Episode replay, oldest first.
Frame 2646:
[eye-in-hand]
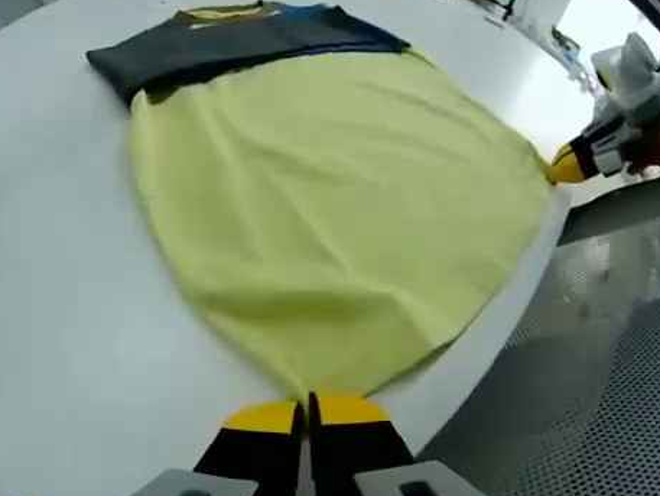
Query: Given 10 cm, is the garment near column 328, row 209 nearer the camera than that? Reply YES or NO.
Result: NO
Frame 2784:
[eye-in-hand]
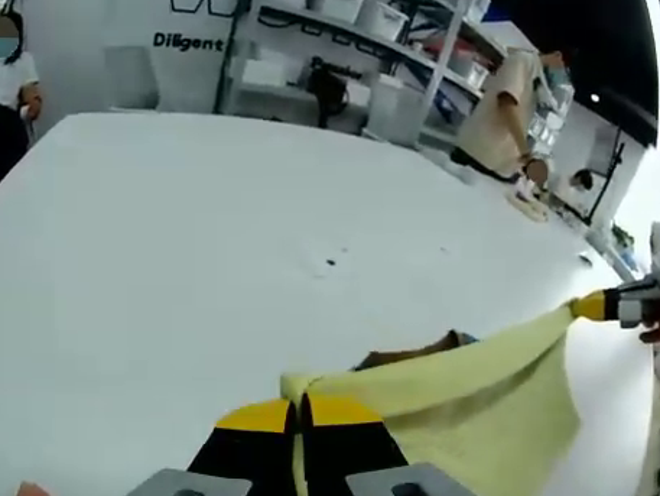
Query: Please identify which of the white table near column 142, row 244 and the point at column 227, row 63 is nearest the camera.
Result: The white table near column 142, row 244
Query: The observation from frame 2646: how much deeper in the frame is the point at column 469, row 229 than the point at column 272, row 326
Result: 6.1 cm
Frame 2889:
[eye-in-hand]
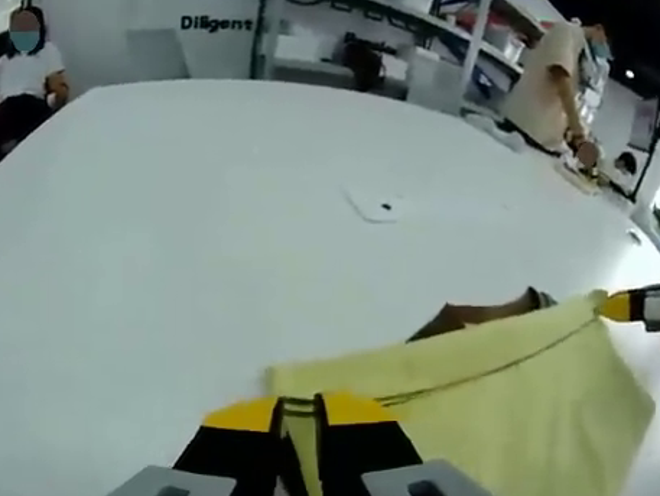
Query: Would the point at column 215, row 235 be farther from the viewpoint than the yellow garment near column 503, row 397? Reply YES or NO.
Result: YES
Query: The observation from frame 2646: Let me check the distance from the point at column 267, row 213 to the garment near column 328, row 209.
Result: 3.4 cm
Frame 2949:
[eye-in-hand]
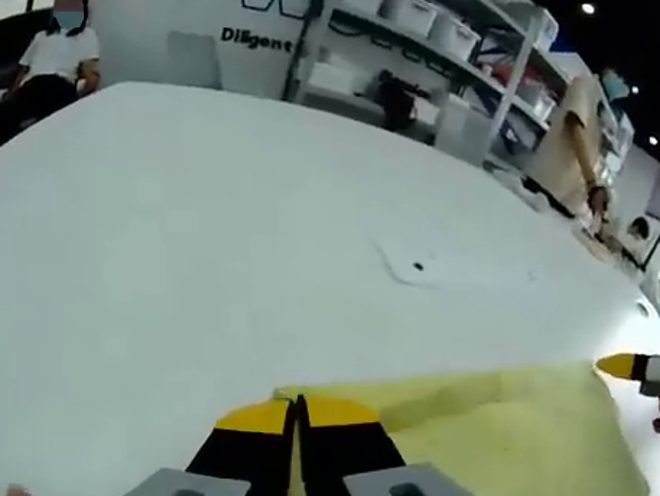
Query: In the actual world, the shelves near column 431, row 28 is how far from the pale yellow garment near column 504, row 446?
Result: 223.0 cm
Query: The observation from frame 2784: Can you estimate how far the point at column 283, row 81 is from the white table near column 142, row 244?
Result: 181.5 cm
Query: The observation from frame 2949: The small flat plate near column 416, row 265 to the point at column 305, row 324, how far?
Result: 13.5 cm
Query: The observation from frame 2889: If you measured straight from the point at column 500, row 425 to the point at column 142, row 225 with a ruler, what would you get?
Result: 27.4 cm
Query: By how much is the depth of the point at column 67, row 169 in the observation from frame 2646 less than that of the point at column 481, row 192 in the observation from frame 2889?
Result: 27.5 cm
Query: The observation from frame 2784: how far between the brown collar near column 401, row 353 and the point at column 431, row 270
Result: 18.2 cm
